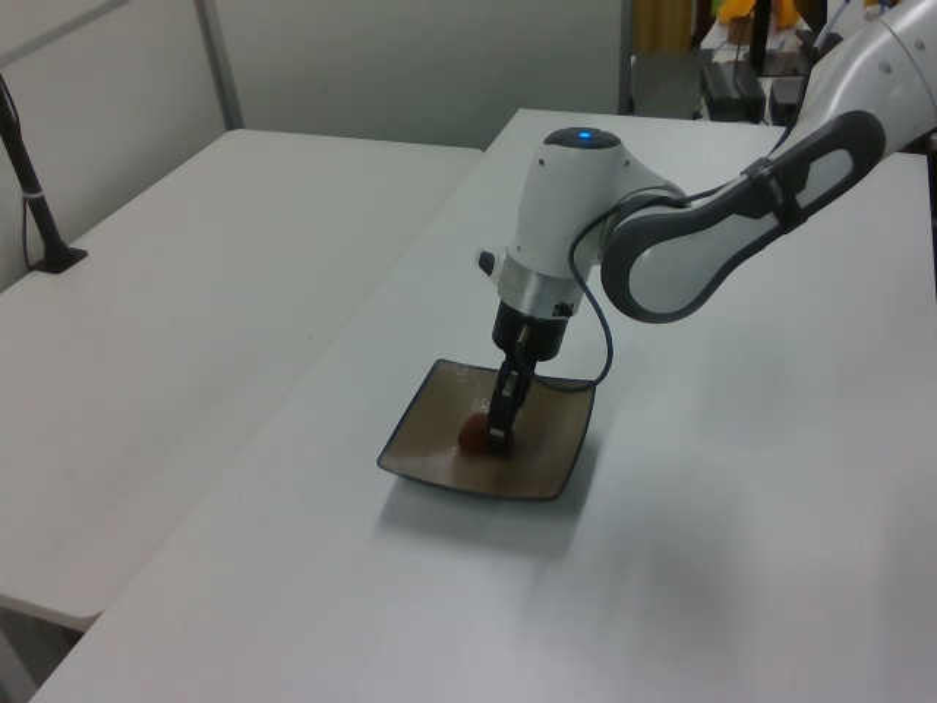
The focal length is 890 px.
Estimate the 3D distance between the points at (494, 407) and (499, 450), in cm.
8.2
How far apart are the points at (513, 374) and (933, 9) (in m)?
0.496
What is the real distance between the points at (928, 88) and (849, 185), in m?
0.102
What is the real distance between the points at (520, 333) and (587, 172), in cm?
18.0
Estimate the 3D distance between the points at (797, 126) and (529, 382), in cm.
36.4
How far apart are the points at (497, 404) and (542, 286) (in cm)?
13.5
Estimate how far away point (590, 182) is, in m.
0.822
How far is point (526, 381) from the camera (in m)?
0.949
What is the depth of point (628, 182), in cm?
84.3
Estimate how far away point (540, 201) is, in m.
0.839
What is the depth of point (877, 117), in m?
0.747
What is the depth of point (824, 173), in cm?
74.6
